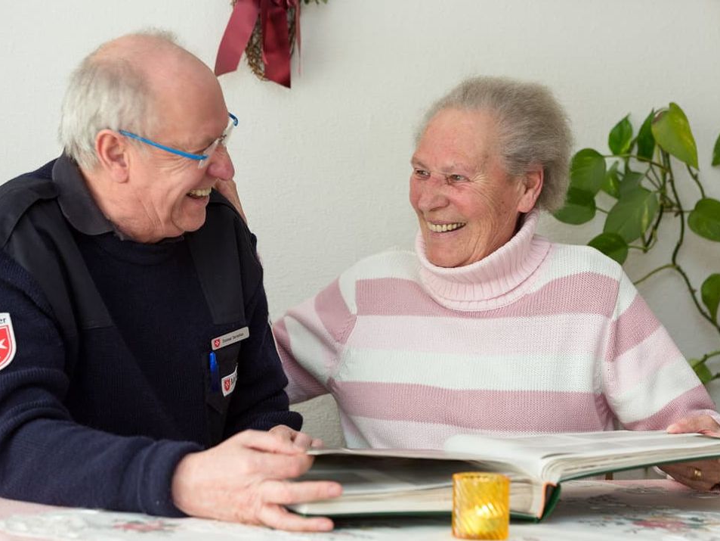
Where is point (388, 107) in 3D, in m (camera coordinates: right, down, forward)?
(0.07, -0.38, 2.44)

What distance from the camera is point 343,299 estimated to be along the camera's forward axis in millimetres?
2076

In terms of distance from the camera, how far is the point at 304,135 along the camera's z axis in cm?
238

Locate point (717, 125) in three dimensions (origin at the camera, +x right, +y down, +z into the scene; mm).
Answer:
(904, -365, 2651)

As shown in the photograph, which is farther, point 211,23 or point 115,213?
point 211,23

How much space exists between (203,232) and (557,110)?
816 millimetres

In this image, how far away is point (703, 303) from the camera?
2.66 metres

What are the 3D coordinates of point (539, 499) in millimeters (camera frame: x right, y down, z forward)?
(197, 250, 1148)

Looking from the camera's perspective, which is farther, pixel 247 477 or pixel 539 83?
pixel 539 83

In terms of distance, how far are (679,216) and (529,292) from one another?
86 centimetres

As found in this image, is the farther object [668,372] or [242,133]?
[242,133]

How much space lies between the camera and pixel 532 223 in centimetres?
204

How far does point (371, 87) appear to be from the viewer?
2426 millimetres

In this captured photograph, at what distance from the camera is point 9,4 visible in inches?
84.4

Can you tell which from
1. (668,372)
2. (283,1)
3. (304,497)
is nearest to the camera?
(304,497)

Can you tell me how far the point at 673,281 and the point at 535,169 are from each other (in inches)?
31.7

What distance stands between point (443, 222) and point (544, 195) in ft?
0.77

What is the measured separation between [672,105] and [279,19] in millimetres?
918

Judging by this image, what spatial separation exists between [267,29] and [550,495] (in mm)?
1416

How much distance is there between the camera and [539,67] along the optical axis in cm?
255

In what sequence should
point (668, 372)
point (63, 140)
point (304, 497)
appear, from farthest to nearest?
point (668, 372), point (63, 140), point (304, 497)

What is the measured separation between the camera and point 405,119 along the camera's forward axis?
2.46 m

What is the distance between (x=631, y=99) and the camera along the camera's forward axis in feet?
8.59
